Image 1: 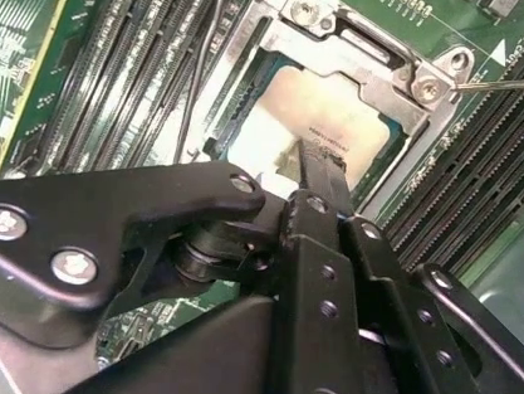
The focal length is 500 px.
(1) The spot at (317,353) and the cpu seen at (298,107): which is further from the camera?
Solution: cpu seen at (298,107)
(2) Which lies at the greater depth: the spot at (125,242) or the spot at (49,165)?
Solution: spot at (49,165)
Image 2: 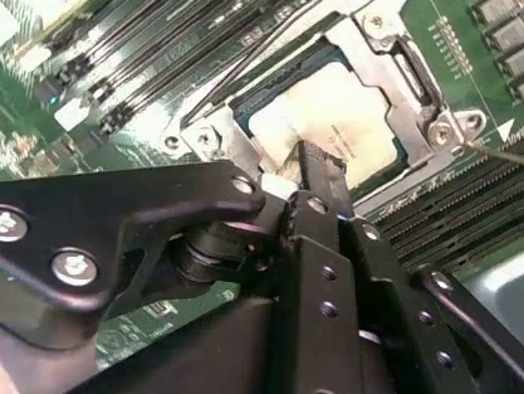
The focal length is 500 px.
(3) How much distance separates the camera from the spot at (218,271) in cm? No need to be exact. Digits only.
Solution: 12
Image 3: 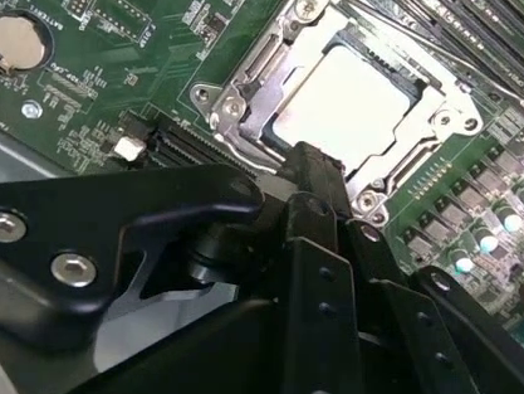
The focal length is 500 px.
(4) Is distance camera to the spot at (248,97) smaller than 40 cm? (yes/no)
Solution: yes
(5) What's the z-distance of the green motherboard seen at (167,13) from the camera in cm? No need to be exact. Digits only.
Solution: 19
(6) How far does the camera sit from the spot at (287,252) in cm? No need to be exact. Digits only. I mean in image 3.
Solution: 10
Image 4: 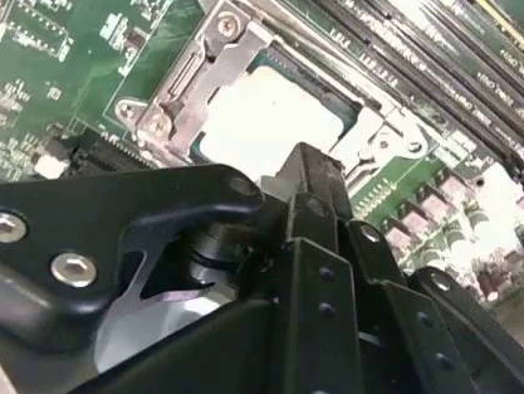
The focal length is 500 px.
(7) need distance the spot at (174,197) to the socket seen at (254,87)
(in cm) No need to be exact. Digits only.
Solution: 9
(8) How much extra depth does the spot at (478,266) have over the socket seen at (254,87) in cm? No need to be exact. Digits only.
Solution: 5
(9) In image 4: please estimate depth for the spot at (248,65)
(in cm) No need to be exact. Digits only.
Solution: 17
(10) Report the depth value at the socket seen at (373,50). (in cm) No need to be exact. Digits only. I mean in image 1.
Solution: 16
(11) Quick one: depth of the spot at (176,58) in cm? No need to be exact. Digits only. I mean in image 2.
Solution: 17
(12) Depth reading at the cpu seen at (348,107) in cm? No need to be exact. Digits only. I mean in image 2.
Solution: 17
